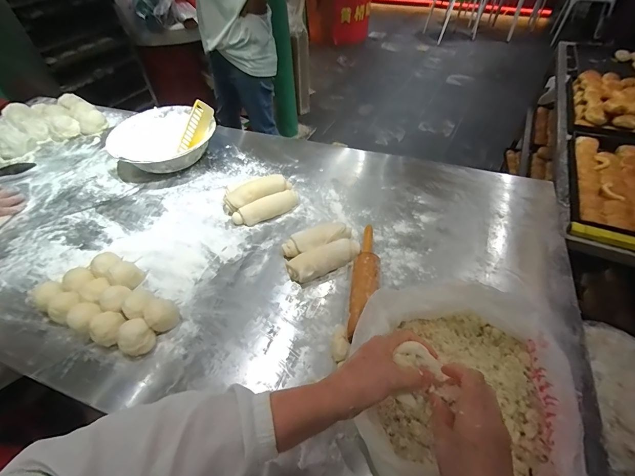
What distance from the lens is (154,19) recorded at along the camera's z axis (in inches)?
64.80

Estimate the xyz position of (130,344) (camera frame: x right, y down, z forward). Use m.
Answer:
(-0.302, 0.173, 0.512)

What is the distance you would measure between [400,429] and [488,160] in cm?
214.9

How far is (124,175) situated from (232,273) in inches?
19.35

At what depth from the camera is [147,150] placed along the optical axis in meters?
0.975

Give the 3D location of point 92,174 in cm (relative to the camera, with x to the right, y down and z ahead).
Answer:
(-62.5, -17.7, 88.0)

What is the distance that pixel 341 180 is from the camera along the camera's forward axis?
0.817 meters

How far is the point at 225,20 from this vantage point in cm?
131.1

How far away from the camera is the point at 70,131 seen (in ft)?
3.262

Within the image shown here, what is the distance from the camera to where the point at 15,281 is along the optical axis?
64.1 cm

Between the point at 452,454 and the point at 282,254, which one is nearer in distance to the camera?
the point at 452,454

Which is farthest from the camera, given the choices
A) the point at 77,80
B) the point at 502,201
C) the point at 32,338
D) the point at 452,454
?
the point at 77,80

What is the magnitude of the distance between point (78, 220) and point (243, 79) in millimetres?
947

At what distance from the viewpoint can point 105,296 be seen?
0.551 metres

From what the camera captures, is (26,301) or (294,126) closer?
(26,301)

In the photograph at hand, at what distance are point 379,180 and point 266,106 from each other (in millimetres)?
939

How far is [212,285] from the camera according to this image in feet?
2.041

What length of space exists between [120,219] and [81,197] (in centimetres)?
16.1

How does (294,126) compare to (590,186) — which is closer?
(590,186)

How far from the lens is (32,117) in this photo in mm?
1019

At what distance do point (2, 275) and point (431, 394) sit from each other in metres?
0.844

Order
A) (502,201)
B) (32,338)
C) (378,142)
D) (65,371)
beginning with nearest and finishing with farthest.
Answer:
(65,371) < (32,338) < (502,201) < (378,142)

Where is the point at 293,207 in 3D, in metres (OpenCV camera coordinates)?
(-0.057, -0.073, 0.757)
